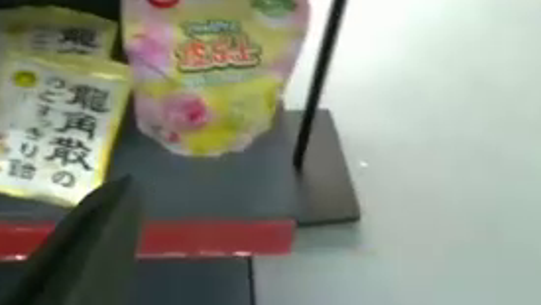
Operator: What distance separates the point at (353, 117) from the camera in meters?
Robot: The camera is 1.48 m from the point at (353, 117).
Operator: Does the point at (81, 38) appear deeper in the image than the point at (463, 282)?
Robot: No
Operator: For the point at (362, 227) and the point at (500, 8), whose distance to the camera is larger?
Robot: Farther: the point at (500, 8)
Operator: Can you measure the point at (502, 56) to the point at (353, 117) in meters?
Robot: The distance is about 0.51 m.
